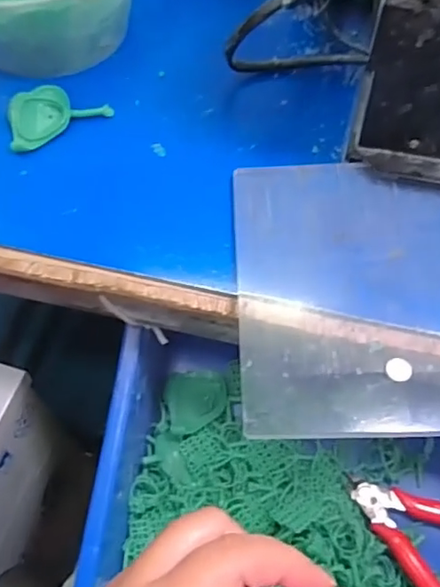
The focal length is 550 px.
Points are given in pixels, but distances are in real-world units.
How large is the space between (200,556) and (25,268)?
7.87 inches

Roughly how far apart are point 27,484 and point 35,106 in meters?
0.34

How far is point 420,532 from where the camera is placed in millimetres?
379

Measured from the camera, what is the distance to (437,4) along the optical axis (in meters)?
0.26

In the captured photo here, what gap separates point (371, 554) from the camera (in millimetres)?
360

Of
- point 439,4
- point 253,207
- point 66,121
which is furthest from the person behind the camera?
point 66,121

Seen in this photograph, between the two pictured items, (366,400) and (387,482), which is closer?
(366,400)

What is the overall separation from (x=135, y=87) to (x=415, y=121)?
0.666 ft

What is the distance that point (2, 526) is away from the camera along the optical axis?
0.48 meters

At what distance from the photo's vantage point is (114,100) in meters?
0.39

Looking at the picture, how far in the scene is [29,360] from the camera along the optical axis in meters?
1.06

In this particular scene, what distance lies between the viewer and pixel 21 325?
1.05 meters

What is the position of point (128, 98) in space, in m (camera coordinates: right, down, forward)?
(-0.068, -0.145, 0.396)

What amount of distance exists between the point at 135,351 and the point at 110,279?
0.220 ft

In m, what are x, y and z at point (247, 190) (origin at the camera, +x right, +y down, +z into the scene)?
(0.017, -0.065, 0.341)

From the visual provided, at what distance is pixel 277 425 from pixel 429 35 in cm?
20.3

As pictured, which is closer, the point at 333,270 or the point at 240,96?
the point at 333,270

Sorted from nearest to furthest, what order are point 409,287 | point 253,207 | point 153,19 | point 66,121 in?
point 409,287 < point 253,207 < point 66,121 < point 153,19

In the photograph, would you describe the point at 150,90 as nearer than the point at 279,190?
No

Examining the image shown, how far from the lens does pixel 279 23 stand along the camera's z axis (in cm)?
44.1

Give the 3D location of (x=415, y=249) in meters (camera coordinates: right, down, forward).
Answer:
(0.109, -0.025, 0.311)

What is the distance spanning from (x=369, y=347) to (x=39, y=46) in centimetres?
31.1

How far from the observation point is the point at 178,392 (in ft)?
1.35
